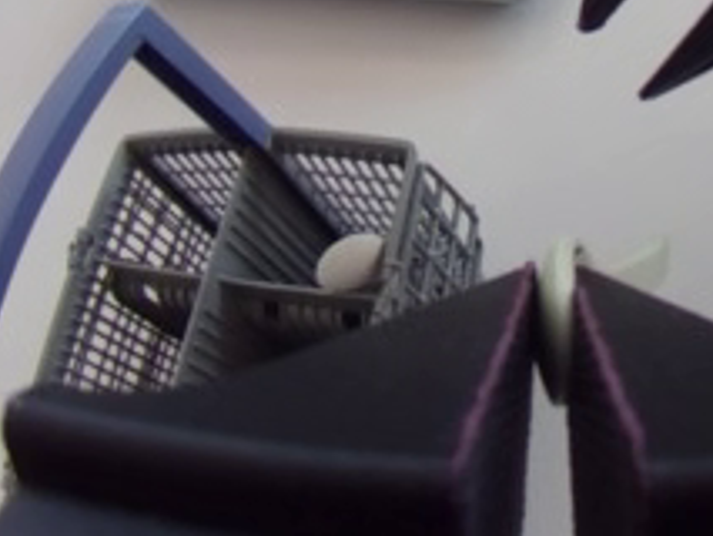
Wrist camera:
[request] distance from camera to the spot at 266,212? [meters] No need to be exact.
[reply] 0.32m
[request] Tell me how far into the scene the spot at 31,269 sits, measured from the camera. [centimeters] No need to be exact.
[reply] 51cm
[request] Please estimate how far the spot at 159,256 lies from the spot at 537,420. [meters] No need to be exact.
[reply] 0.19m
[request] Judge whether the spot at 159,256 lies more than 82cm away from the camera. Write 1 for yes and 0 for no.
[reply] 0
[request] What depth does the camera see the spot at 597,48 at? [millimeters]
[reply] 401mm
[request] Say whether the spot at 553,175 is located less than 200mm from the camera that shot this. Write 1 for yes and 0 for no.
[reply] 0
